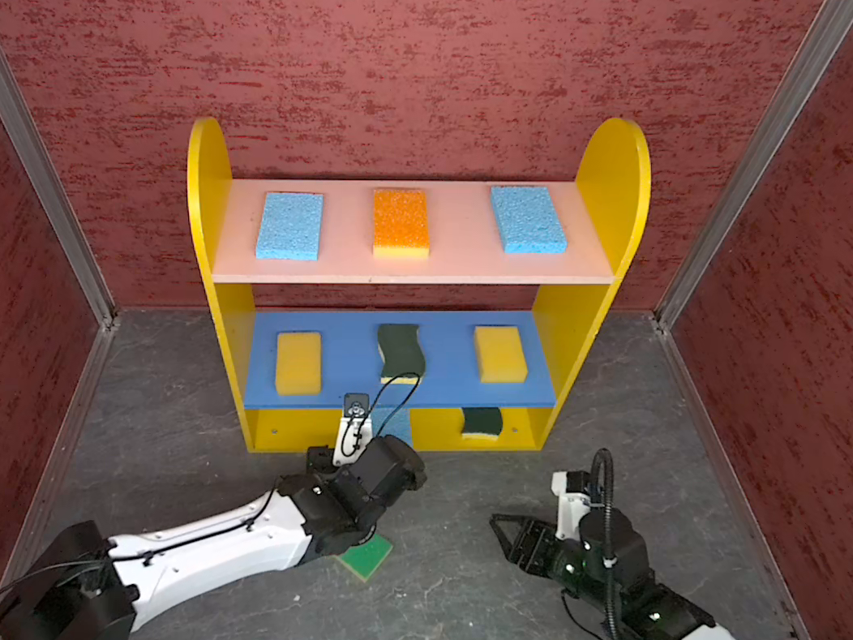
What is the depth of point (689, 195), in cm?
104.7
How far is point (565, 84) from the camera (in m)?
0.89
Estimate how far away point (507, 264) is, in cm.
72.9
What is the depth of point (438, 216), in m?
0.79
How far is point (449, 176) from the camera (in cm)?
101.7
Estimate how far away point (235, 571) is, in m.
0.53
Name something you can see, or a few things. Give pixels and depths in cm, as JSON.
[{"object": "plain yellow foam sponge", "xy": [298, 354], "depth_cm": 95.3}, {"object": "blue sponge on shelf", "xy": [527, 221], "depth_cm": 75.9}, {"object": "yellow foam sponge front", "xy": [502, 358], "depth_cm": 93.9}, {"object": "orange scourer yellow sponge", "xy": [400, 217], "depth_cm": 74.8}]
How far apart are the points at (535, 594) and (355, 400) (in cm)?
42.3
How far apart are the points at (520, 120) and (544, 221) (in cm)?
27.2
